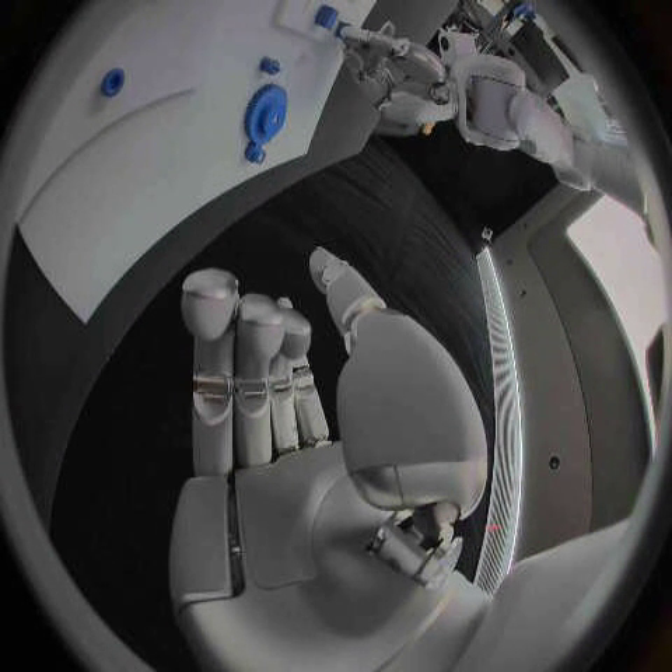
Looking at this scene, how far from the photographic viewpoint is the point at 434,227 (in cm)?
159.9

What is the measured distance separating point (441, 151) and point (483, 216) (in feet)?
2.936

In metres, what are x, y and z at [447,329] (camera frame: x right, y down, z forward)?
(0.766, -0.032, 1.101)

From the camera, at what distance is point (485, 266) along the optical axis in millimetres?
1920

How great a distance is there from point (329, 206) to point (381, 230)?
36.2 centimetres

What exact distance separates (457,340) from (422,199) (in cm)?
137.0

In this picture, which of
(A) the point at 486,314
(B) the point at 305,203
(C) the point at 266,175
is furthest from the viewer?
(A) the point at 486,314

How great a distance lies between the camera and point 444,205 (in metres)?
2.135

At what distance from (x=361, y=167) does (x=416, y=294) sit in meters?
1.018

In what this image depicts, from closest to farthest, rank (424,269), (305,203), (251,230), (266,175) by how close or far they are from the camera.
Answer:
(266,175) < (251,230) < (305,203) < (424,269)

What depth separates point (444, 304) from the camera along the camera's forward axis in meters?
1.185

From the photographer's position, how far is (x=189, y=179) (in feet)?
0.420

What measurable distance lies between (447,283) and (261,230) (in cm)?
135.7

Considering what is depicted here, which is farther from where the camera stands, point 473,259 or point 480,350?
point 473,259

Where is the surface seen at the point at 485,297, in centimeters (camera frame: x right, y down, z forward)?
(177.1, -35.2, 172.1)

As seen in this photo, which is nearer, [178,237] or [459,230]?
[178,237]

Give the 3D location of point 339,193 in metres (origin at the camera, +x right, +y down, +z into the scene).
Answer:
(0.057, -0.715, 1.061)

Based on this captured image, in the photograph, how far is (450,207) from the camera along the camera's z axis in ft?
6.966

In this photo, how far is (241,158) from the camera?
17.2 centimetres

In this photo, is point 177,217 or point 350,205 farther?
point 350,205

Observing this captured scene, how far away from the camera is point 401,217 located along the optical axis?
130.9cm

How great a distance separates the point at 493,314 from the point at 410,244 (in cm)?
121.3

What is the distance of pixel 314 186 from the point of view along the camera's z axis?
98.5 centimetres
